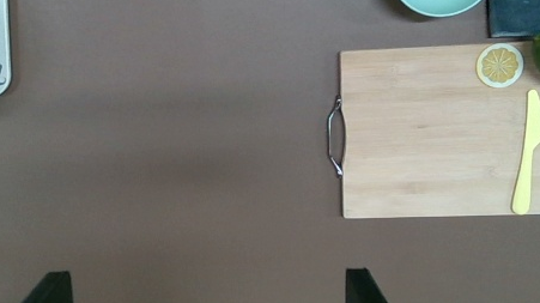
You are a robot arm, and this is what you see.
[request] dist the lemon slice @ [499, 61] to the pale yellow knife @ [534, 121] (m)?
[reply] 0.096 meters
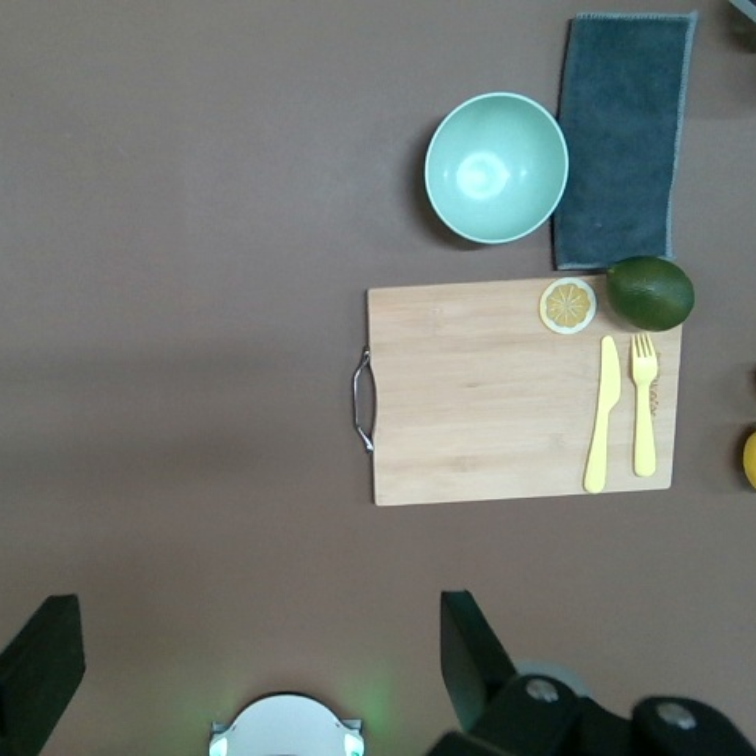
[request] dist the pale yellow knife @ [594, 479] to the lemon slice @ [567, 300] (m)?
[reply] 0.200 meters
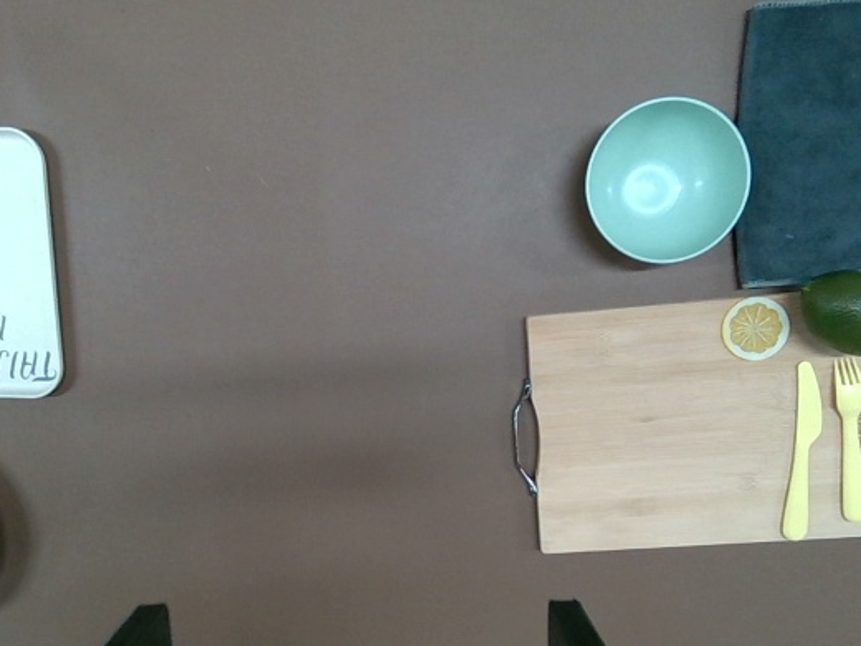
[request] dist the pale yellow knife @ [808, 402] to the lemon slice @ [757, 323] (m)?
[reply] 0.091 meters
